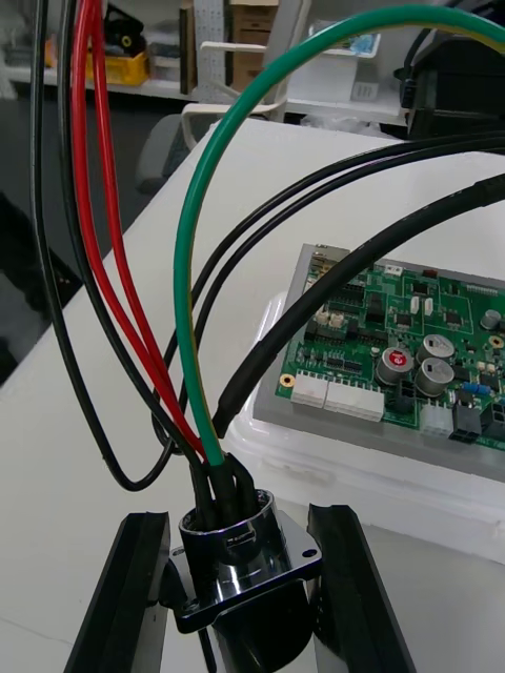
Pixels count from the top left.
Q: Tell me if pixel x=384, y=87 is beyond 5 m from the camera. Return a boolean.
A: false
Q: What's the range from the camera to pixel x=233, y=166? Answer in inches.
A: 28.6
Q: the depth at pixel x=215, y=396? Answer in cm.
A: 40.7
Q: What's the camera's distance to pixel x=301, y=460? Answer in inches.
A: 10.4
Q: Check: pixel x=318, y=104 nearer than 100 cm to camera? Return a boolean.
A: false
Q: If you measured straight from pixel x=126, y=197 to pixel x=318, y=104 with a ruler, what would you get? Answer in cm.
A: 124.2
